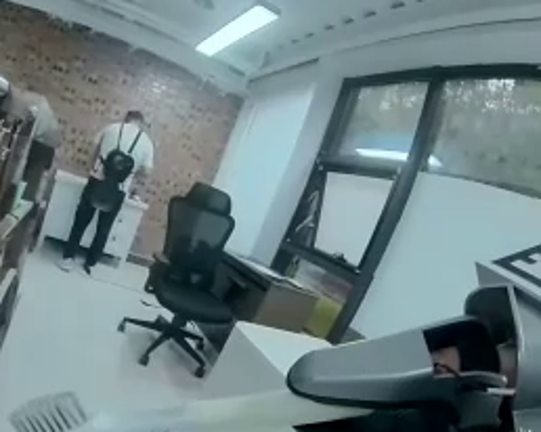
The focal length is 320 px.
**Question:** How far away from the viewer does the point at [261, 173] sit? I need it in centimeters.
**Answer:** 328 cm

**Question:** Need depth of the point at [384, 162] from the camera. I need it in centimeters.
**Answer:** 261 cm

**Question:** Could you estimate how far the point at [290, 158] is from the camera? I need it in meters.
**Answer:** 3.04 m

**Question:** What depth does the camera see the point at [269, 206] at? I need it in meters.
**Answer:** 3.02 m

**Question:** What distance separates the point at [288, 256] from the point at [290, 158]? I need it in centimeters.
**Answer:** 89 cm

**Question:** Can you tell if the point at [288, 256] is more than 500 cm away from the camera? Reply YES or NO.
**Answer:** NO

